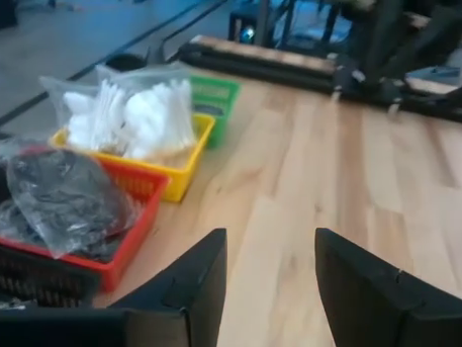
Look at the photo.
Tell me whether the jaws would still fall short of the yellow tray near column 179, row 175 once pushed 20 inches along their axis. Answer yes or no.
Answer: No.
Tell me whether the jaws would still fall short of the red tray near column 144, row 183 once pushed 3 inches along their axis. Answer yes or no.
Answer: Yes.
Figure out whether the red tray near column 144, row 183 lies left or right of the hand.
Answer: My answer: left.
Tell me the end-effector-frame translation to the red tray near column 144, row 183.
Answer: In the end effector's own frame, reaching the red tray near column 144, row 183 takes a move of 11.2 centimeters to the left, 5.4 centimeters down and 20.8 centimeters forward.
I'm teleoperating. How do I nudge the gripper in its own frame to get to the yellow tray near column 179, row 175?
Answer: Move 7.7 centimeters to the left, 4.7 centimeters down and 21.3 centimeters forward.
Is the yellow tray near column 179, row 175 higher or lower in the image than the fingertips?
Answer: The yellow tray near column 179, row 175 is higher in the image.
